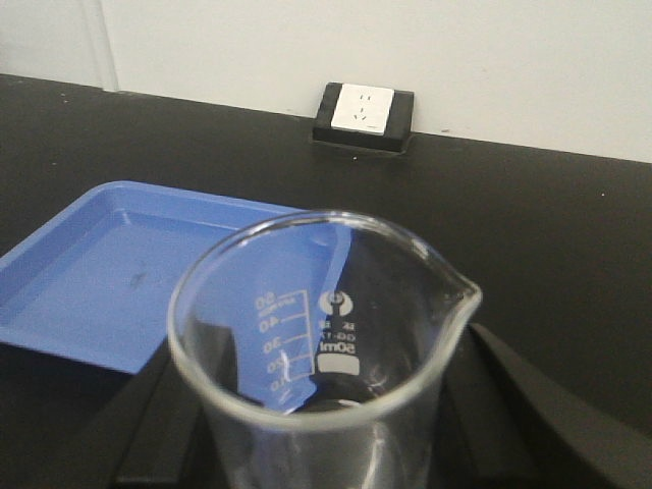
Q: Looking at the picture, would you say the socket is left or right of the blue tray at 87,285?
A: right
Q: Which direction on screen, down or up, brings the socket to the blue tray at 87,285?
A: down
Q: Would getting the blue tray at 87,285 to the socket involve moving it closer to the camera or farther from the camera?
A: farther
